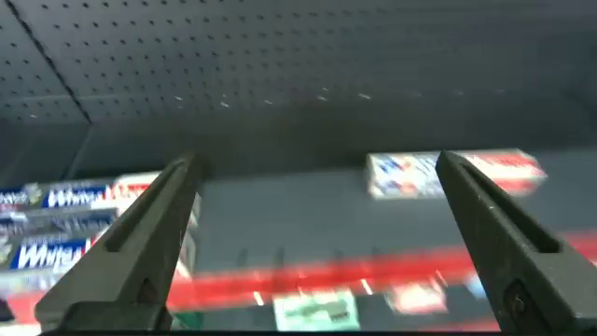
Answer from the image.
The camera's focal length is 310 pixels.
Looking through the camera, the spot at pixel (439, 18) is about 0.439m away.
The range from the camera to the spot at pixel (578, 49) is 0.501m.
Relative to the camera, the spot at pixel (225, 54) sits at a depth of 0.440m.
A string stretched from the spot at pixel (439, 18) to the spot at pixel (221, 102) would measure 0.358m.
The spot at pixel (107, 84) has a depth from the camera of 0.466m.
